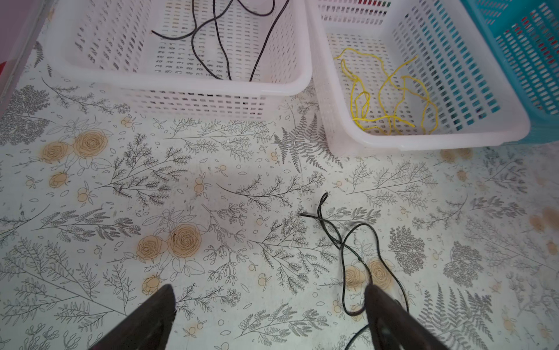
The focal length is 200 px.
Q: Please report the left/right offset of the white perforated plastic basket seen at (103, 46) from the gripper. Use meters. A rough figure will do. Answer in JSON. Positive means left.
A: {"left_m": 0.20}
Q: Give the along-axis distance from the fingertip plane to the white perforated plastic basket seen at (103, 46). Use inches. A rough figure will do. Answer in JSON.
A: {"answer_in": 9}
